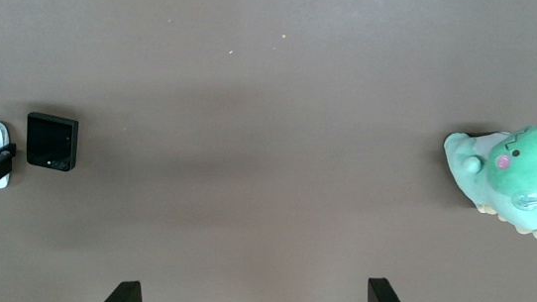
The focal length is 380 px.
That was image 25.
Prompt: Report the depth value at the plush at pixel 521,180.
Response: 43cm

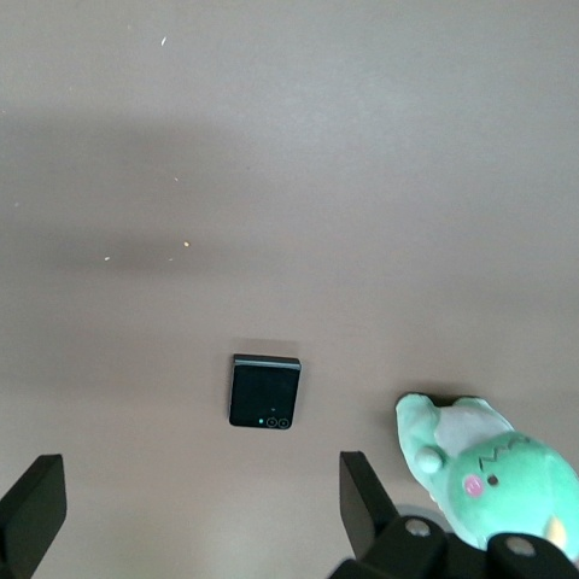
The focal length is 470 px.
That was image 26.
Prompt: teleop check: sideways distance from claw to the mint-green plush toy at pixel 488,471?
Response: 22cm to the right

